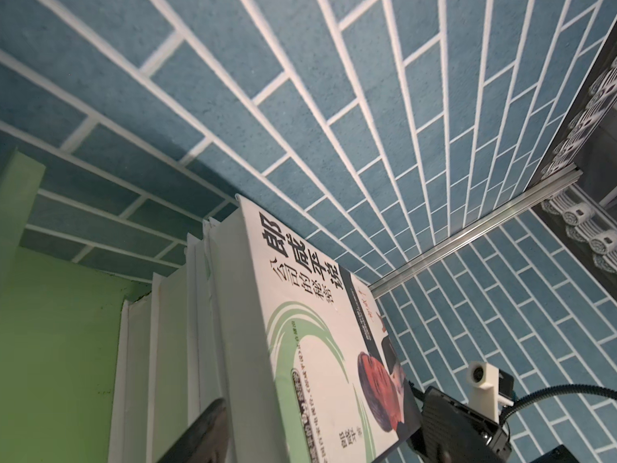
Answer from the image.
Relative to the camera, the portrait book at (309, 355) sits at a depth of 17.0 centimeters.
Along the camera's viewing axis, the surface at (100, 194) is 24.8 centimeters out.
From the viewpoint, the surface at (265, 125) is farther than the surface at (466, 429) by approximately 18.4 centimeters.
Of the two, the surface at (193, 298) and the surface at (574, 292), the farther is the surface at (574, 292).
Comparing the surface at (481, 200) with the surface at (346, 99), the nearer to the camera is the surface at (346, 99).
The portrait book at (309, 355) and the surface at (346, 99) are 21.3 centimeters apart.
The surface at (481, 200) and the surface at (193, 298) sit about 63.1 centimeters from each other.
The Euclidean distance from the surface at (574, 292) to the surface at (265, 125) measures 75.2 centimeters.
